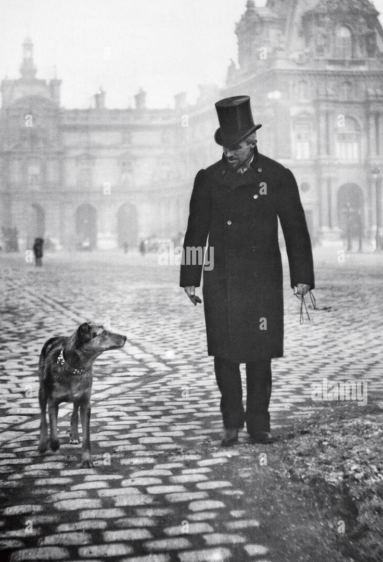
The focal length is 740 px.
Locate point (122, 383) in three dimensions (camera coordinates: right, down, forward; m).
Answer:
(-0.59, 0.86, 6.28)

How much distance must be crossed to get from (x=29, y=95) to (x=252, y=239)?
15927mm

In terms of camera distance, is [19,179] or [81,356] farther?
[19,179]

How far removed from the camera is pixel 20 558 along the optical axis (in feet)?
9.86

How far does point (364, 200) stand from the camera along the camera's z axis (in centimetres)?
3672

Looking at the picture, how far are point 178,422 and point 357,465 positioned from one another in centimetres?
137

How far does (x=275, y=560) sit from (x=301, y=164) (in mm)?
31744

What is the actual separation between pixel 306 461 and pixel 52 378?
147 centimetres

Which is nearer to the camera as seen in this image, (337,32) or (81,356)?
(81,356)

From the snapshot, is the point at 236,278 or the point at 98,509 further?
the point at 236,278

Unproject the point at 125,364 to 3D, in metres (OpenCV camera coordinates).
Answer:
(-0.63, 0.80, 7.14)

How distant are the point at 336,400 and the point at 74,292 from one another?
971 centimetres

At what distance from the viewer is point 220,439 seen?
175 inches

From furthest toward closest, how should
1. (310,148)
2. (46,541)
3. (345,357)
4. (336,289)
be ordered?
(310,148) → (336,289) → (345,357) → (46,541)

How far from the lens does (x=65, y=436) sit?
15.3ft

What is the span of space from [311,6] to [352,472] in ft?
49.0

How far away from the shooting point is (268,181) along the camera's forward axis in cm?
418

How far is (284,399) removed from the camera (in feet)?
18.1

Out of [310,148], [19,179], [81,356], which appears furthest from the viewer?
[19,179]

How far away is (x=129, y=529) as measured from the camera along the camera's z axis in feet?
10.6

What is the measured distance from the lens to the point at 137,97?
4438 centimetres

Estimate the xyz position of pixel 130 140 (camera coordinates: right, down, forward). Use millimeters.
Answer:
(-3285, -7563, 39945)

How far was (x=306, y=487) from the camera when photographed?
3.77 meters
